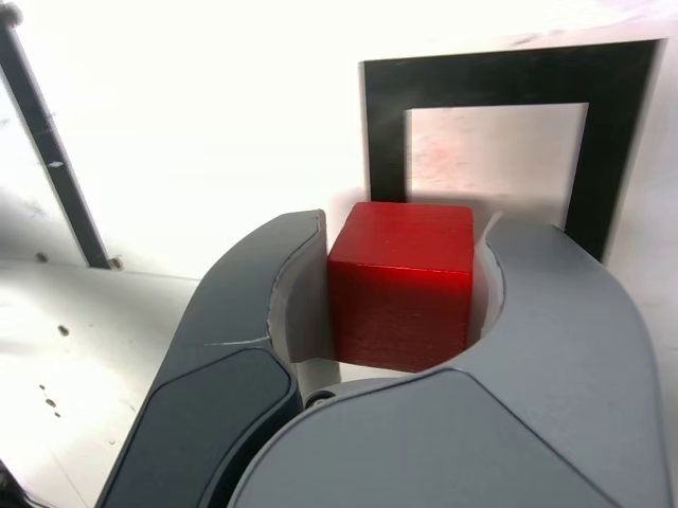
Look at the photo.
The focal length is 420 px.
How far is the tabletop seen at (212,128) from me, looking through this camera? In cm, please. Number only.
19.0
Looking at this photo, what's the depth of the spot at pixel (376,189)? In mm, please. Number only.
181
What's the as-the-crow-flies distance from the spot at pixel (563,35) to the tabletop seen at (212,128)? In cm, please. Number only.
14.4
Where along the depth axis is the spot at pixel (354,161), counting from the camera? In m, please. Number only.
0.177
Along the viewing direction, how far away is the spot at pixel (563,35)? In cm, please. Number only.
13.4
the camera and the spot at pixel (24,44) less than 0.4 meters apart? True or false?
True
